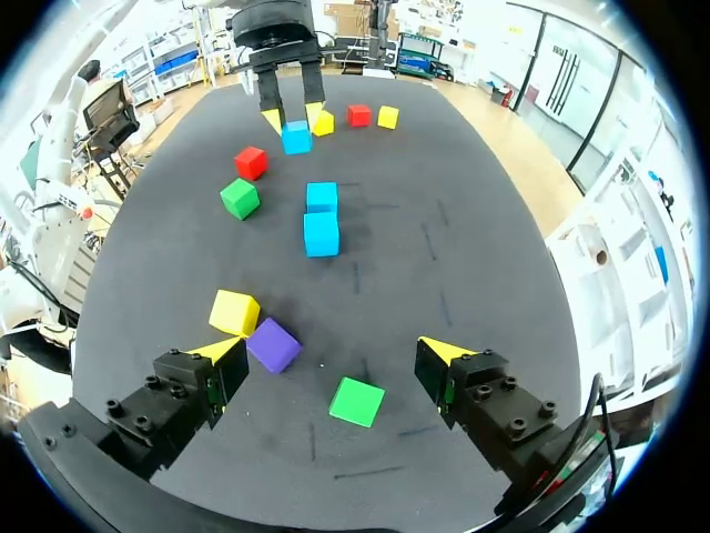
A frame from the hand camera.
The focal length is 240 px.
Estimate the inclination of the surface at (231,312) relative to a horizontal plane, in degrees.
around 1°
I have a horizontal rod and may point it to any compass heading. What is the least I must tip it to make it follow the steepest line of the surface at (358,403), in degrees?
around 0°
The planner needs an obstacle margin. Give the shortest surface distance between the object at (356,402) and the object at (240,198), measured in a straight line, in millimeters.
around 189 mm
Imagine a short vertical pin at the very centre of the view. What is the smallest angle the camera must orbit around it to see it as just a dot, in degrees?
around 28°
